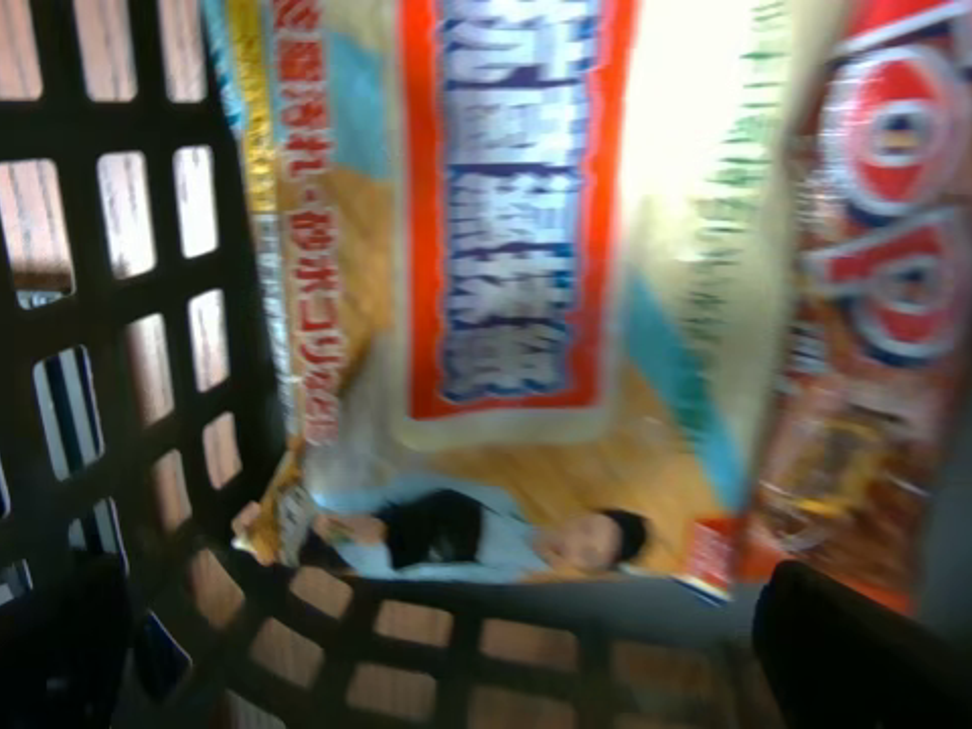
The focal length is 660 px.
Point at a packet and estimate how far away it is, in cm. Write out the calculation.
Position in the image: (519, 201)
Endpoints: (266, 297), (788, 297)
Span in pixels = 788 − 266 = 522 px
Physical span ≈ 10.3 cm
Distance = focal length × physical span ÷ span in pixels = 660 × 10.3 ÷ 522 = 13.0 cm
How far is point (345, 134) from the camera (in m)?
0.112
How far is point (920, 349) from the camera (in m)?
0.143
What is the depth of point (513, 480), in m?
0.146
